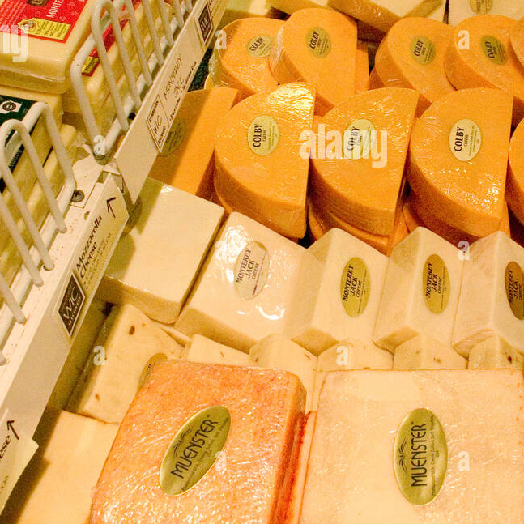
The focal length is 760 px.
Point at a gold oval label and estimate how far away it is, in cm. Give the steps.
Position in the image: (419, 457)
Opposite edges: (419, 504), (420, 406)
Size in the image = √((420 − 419)² + (504 − 406)²) = 98 px
True size ≈ 4.5 cm
Depth = focal length × true size ÷ size in the image = 760 × 4.5 ÷ 98 = 34.9 cm
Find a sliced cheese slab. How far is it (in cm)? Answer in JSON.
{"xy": [202, 487], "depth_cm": 34.4}
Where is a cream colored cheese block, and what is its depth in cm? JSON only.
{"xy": [390, 492], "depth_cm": 34.3}
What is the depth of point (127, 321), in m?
0.46
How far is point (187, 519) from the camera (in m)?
0.34
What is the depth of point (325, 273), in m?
0.47
